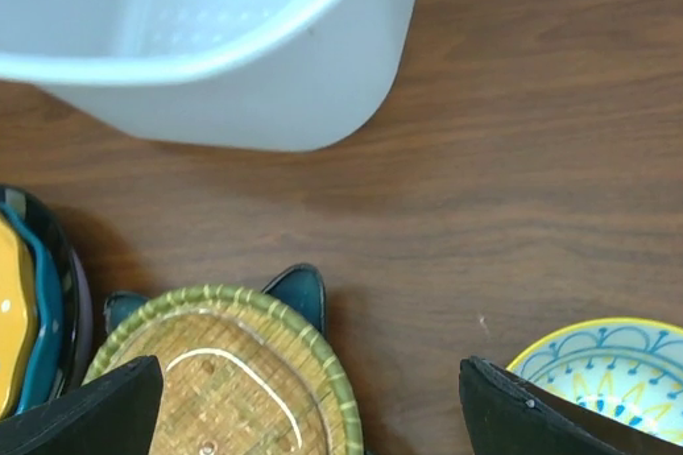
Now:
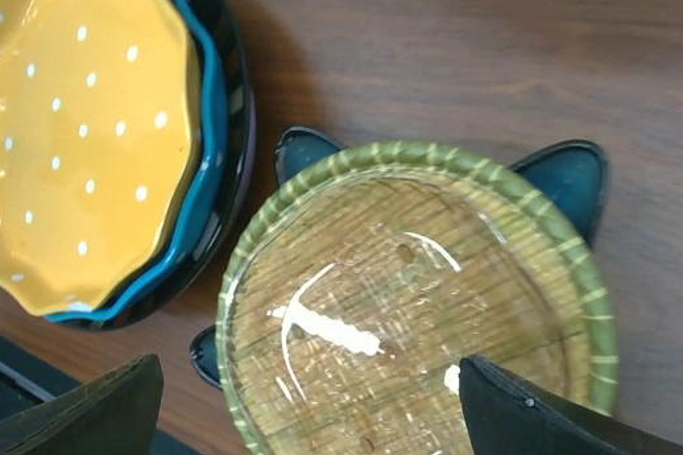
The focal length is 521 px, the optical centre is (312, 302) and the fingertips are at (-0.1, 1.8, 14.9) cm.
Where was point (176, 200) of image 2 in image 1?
[20, 365]
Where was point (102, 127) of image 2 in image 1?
out of view
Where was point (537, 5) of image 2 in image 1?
[271, 185]
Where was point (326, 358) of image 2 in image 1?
out of view
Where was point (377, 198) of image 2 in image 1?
[179, 331]
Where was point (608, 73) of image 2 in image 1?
[324, 219]
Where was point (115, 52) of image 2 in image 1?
out of view
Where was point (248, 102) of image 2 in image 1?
[76, 281]
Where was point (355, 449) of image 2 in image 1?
out of view
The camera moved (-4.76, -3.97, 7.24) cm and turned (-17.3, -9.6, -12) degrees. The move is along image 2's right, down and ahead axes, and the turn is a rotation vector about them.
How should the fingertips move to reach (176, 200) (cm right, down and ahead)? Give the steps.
In image 1: (20, 365)
Lens distortion: too large to triangulate
Estimated depth ≈ 23.7 cm
Right of the camera = (x − centre x) × depth ÷ focal length = (176 − 312) × 23.7 ÷ 521 = -6.2 cm
Down from the camera = (y − centre y) × depth ÷ focal length = (200 − 302) × 23.7 ÷ 521 = -4.6 cm
From the fingertips = (right, down, depth) − fingertips = (-6.2, -4.6, 23.7) − (-0.1, 1.8, 14.9) = (-6.1, -6.4, 8.8) cm
Between the fingers? no
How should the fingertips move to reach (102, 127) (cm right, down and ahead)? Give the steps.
In image 1: out of view, so can't triangulate
Estimated depth ≈ 27.1 cm
Right of the camera ≈ -11.1 cm
Down from the camera ≈ -9.2 cm
From the fingertips = (right, down, depth) − fingertips = (-11.1, -9.2, 27.1) − (-0.1, 1.8, 14.9) = (-11.0, -11.0, 12.2) cm
Between the fingers? no
